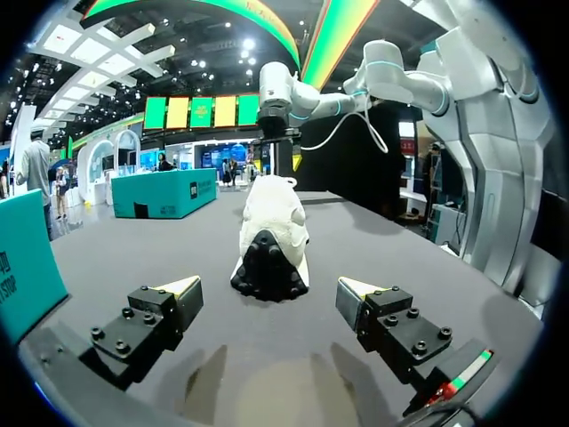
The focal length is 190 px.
I want to know how far point (225,96) is from the camera. Answer: Approx. 17 feet
Report the depth value at point (276,55). Answer: Approx. 13 feet
Camera distance of point (197,92)? Answer: Approx. 16 feet
Work out how far point (276,55) is from point (351,248). Answer: Approx. 19 feet
